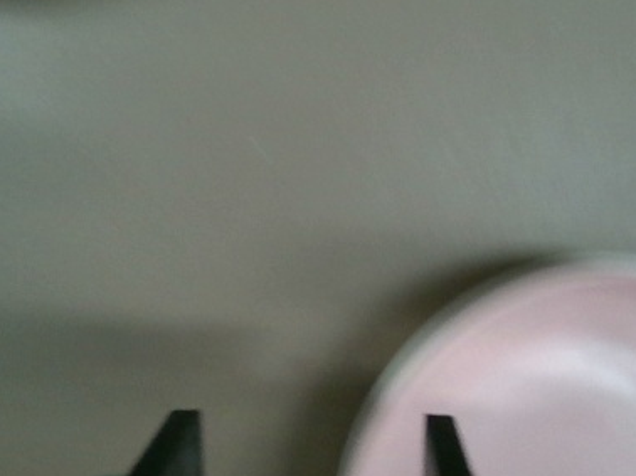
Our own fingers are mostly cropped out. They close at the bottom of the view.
Q1. Do I correct left or right to get aligned with the pink plate at (599, 451)?
[1] right [2] left
A1. [1]

Q2. Along the gripper's pointing direction, how far is the fingertip plane from the pink plate at (599, 451)?
[1] 9.3 cm [2] 6.3 cm
A2. [1]

